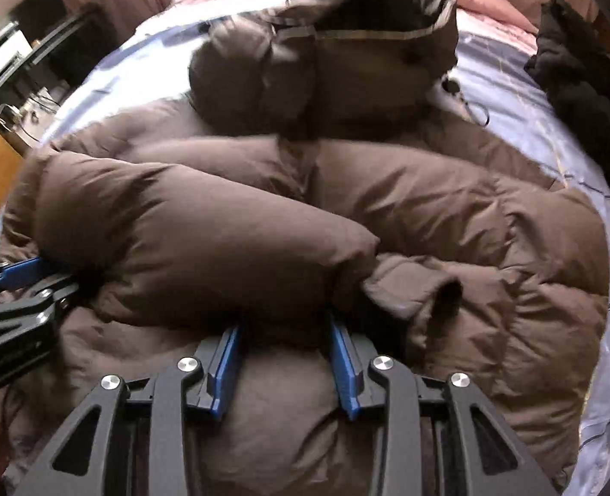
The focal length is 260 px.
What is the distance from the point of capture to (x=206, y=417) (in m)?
0.060

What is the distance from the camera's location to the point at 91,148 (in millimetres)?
140

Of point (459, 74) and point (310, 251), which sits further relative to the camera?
point (459, 74)

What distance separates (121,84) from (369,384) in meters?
0.519

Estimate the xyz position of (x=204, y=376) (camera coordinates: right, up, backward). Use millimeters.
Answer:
(-31, -40, -71)

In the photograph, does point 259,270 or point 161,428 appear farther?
point 259,270

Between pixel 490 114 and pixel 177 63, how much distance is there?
1.481 feet

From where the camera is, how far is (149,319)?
0.336 ft

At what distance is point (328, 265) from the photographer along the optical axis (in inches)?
3.88

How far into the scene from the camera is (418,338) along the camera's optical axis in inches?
3.44

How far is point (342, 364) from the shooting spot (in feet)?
0.269

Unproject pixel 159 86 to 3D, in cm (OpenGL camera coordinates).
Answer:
(-20.0, 22.8, -27.8)

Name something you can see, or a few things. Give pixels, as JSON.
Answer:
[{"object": "coat", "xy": [204, 234]}, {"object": "thin cord", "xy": [487, 119]}, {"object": "black garment", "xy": [569, 70]}, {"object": "hood", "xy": [355, 44]}]

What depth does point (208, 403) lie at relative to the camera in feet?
0.202

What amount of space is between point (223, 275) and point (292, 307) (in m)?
0.031

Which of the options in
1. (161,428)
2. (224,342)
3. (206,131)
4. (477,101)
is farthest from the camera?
(477,101)

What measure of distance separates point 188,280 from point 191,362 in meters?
0.035

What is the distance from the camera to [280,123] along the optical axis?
0.199m
